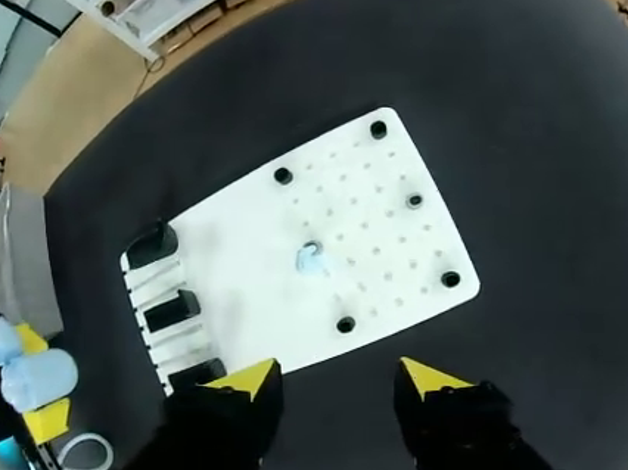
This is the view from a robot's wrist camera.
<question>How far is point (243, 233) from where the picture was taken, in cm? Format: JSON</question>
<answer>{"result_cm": 24.6}</answer>
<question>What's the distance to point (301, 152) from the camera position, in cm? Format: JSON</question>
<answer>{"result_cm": 24.0}</answer>
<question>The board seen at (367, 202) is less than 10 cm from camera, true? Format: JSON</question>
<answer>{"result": false}</answer>
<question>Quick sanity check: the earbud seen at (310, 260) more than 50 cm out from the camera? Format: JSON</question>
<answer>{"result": false}</answer>
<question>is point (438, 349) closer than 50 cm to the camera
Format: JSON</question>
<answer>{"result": true}</answer>
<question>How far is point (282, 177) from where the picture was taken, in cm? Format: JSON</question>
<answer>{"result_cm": 23.1}</answer>
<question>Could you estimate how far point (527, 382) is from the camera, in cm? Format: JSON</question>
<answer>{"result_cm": 18.3}</answer>
